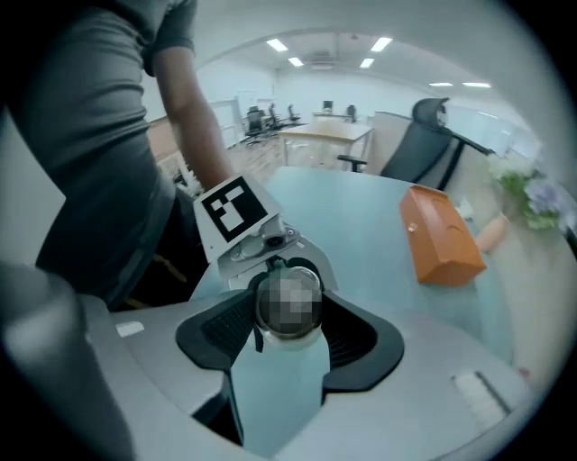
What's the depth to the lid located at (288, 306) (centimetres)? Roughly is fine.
8 centimetres.

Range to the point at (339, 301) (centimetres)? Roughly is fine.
7 centimetres.

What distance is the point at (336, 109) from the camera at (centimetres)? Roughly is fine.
391 centimetres.

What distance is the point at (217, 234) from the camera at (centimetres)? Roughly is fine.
12 centimetres.

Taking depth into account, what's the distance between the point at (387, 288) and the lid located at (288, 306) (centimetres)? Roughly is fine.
22 centimetres.

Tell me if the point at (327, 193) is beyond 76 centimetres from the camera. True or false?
False.

